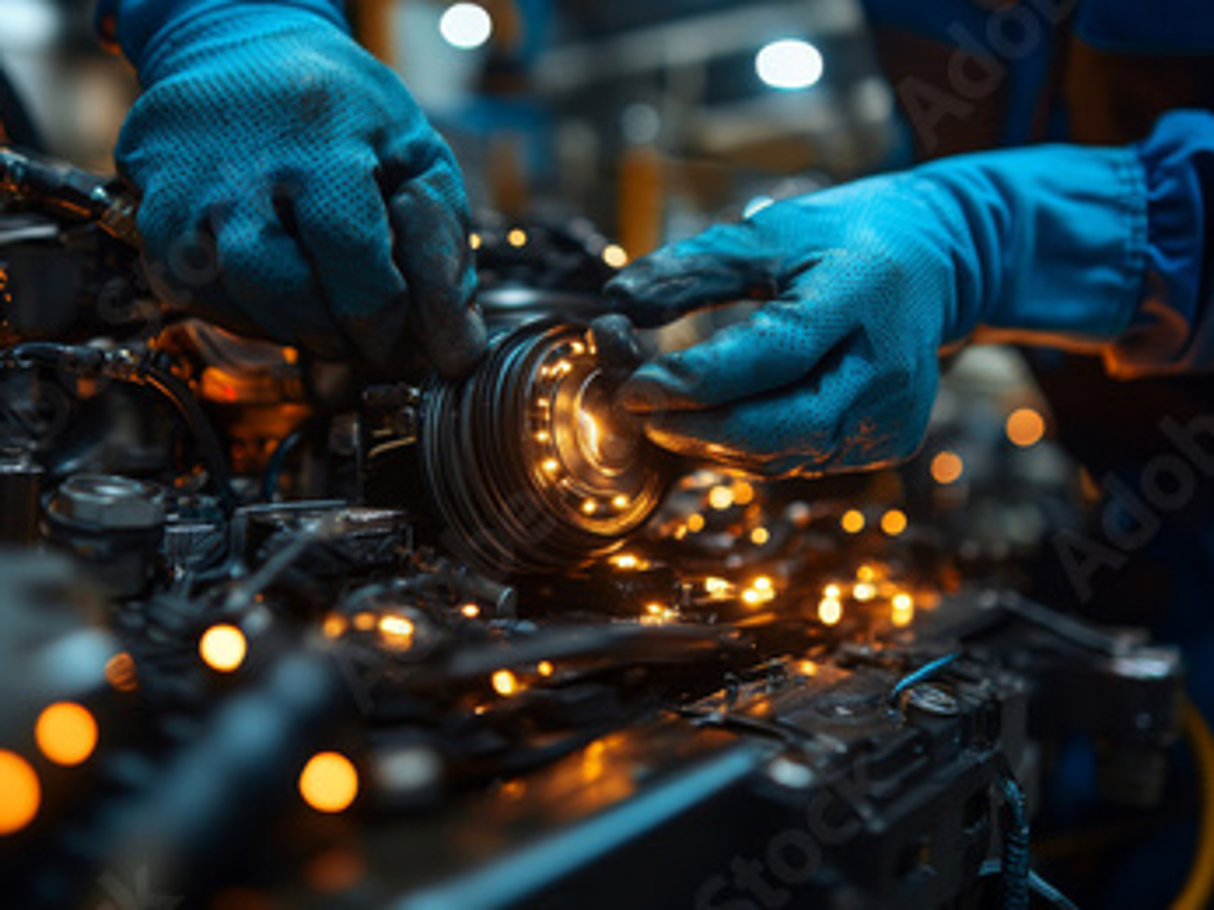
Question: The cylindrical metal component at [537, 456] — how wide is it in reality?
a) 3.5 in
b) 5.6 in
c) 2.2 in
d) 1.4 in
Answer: a)

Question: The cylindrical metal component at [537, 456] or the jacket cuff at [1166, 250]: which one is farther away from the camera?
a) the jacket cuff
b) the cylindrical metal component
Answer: a)

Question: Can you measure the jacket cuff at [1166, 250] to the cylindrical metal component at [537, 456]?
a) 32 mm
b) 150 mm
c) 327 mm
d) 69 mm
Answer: c)

